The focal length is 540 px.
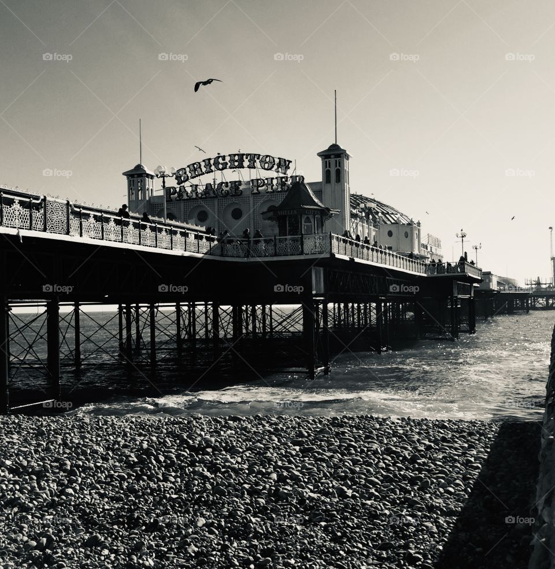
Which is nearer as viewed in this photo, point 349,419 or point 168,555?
point 168,555

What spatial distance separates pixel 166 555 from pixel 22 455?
21.3ft

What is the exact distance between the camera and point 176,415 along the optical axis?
2080 cm

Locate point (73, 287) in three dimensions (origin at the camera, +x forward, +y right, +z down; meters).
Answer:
(21.11, -7.95, 0.13)

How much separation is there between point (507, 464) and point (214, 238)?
57.8 feet

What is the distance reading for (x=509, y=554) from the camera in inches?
349

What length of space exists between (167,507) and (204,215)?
42908mm

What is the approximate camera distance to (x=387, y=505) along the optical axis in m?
10.8

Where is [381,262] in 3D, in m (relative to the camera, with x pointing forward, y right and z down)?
(36.19, 6.92, -1.47)

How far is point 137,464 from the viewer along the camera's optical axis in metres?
13.1

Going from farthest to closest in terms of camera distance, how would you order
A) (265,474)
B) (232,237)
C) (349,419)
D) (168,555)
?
(232,237) → (349,419) → (265,474) → (168,555)

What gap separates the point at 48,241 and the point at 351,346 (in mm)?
36566

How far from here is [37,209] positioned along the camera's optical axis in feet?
56.0

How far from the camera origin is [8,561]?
8.72m

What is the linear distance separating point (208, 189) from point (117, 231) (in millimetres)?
32305

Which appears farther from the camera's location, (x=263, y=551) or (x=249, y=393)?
(x=249, y=393)

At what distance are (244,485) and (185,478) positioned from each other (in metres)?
1.38

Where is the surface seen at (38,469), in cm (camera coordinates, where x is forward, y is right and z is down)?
(1259, -554, 428)

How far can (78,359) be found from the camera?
114ft

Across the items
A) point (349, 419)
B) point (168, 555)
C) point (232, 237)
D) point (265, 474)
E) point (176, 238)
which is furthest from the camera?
point (232, 237)

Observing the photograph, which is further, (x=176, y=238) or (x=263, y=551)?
(x=176, y=238)

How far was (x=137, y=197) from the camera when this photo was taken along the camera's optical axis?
53.8 meters

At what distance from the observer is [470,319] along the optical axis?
66.9m
